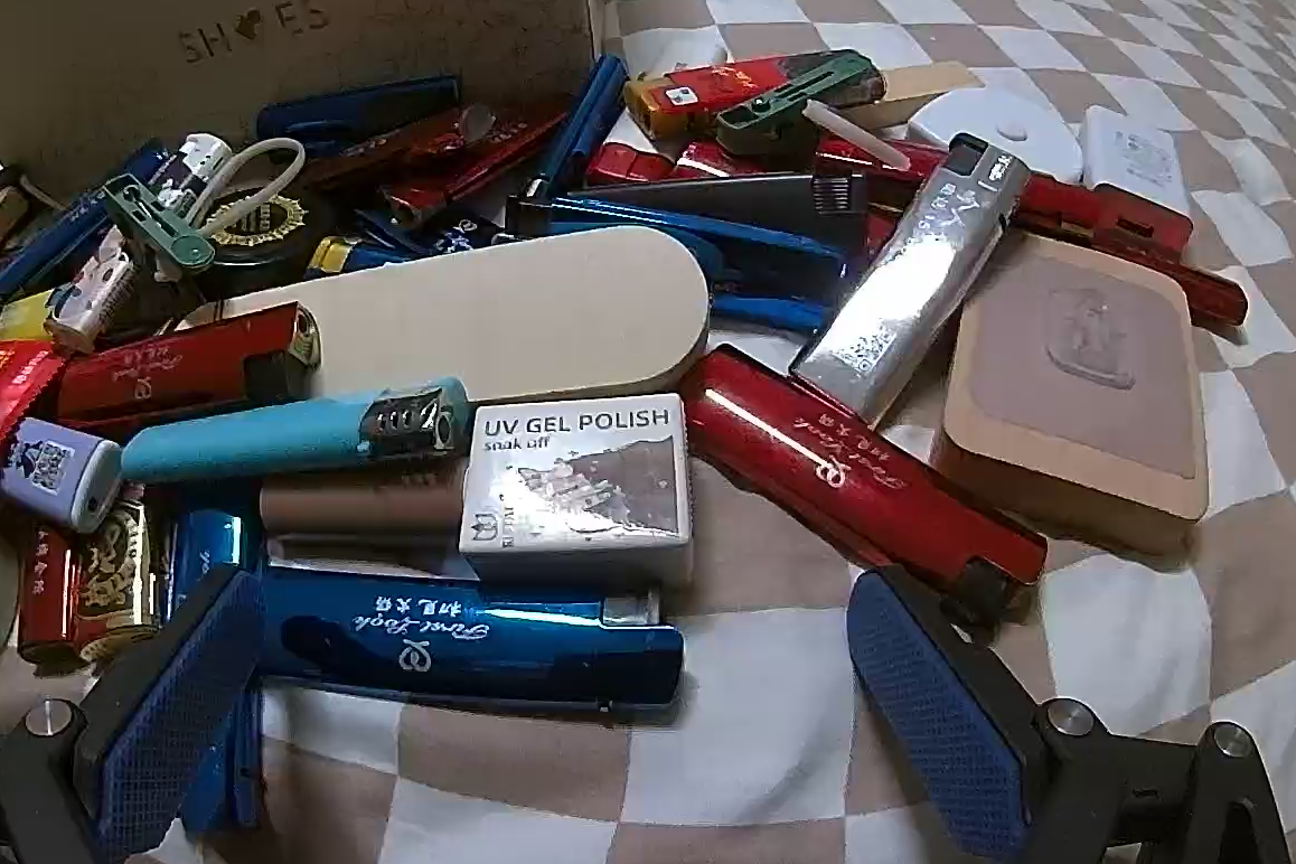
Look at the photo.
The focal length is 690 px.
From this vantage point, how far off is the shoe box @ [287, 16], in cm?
From the lens, the shoe box @ [287, 16] is about 20.4 cm away.
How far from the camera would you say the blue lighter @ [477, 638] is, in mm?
The blue lighter @ [477, 638] has a depth from the camera of 109 mm.
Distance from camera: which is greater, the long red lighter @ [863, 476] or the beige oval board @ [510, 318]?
When the long red lighter @ [863, 476] and the beige oval board @ [510, 318] are compared by camera distance, the farther is the beige oval board.
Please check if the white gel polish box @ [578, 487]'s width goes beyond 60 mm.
No
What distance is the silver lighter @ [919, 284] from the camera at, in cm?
The silver lighter @ [919, 284] appears at a camera distance of 13.3 cm.
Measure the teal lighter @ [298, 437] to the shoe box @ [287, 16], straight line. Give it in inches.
Taking depth into account, the teal lighter @ [298, 437] and the shoe box @ [287, 16] are 6.4 in apart.
